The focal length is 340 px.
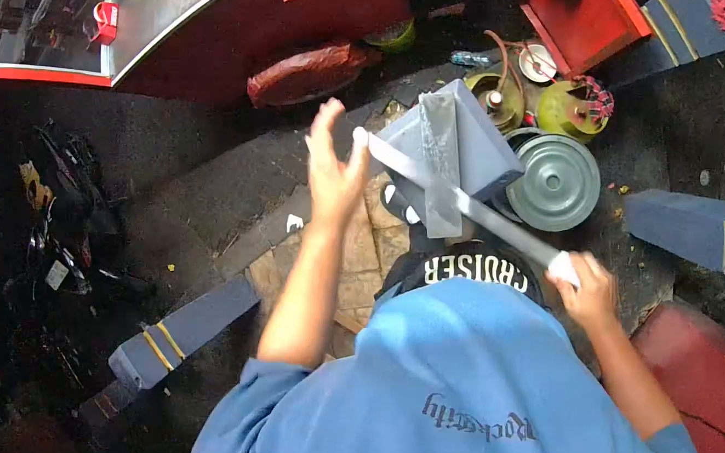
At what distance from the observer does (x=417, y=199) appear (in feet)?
1.53

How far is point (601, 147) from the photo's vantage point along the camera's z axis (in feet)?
3.71

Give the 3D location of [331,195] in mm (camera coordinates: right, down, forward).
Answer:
(-40, -39, 437)

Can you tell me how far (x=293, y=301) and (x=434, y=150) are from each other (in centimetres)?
27.7

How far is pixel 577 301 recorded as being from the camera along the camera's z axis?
425 mm

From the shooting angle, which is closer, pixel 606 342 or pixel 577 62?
pixel 606 342

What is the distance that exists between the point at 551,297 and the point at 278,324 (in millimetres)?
472

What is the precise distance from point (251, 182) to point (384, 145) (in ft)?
4.88

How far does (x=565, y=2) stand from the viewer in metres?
0.70

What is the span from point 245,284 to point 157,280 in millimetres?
1068

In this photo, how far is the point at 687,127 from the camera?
3.649ft

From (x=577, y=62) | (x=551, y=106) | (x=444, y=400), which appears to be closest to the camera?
(x=444, y=400)

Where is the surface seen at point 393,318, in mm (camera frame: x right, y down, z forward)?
(40, 126, 451)

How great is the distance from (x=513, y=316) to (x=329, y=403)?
238 mm

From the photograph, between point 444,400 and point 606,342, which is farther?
point 606,342

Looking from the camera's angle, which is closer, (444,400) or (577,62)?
(444,400)

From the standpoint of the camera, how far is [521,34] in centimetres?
121.8

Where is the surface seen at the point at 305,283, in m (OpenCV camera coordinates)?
(-0.076, 0.075, 0.440)

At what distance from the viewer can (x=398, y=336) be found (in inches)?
15.14

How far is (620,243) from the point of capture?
1.16 metres

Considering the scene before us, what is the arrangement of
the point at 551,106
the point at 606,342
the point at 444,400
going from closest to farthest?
the point at 444,400 → the point at 606,342 → the point at 551,106

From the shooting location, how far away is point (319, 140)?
0.44m

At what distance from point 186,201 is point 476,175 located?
6.554 feet
